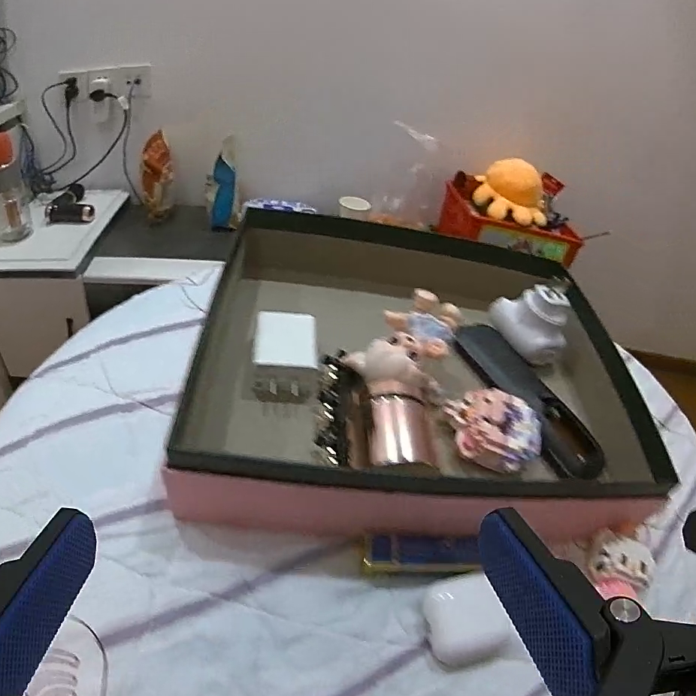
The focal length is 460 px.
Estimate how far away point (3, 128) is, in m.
0.895
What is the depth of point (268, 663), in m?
0.177
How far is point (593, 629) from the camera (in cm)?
5.8
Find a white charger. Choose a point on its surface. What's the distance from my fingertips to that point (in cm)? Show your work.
Where the fingertips would meet: pixel (282, 499), depth ≈ 13.1 cm
White charger: pixel (283, 346), depth ≈ 28.5 cm
Ahead = object depth - fingertip depth = 28.5 - 13.1 = 15.4 cm
Right of the fingertips ≈ 0.1 cm
Down from the fingertips ≈ -5.4 cm
Straight-line distance = √(ahead² + right² + down²) = √(15.4² + 0.1² + (-5.4)²) = 16.3 cm
